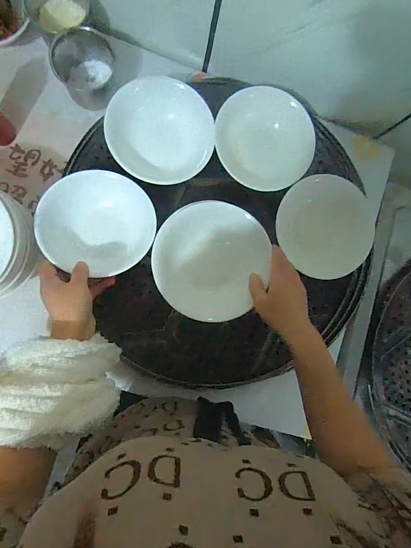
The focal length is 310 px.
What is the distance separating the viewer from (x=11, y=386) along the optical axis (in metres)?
0.312

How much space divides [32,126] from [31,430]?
498 millimetres

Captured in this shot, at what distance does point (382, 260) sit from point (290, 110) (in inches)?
13.55

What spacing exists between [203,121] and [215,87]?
12.5cm

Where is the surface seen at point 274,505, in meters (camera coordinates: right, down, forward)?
(0.046, 0.154, 0.204)

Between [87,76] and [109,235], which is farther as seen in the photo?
[87,76]

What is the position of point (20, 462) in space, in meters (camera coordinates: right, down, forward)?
(-0.198, 0.202, 0.329)

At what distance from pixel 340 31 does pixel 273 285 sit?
1.572 ft

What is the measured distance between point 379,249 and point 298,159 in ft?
0.844

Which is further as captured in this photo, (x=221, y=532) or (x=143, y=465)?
(x=143, y=465)

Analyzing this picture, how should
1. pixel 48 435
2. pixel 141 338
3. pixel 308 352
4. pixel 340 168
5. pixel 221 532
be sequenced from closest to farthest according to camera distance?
pixel 221 532 < pixel 48 435 < pixel 308 352 < pixel 141 338 < pixel 340 168

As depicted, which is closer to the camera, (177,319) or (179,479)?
(179,479)

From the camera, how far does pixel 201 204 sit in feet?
1.506

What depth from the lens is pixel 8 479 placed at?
318 mm

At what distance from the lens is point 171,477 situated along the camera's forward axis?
20.6cm

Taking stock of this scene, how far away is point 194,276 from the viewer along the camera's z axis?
45.9 cm

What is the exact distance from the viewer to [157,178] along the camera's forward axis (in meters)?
0.494

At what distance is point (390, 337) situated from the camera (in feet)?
2.006

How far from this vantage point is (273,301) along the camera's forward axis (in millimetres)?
431

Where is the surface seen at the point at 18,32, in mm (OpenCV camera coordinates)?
(-319, -412, 526)

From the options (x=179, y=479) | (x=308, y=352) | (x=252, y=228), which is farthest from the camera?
(x=252, y=228)

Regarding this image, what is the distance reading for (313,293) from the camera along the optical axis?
0.572m

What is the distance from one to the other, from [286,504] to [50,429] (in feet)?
0.766
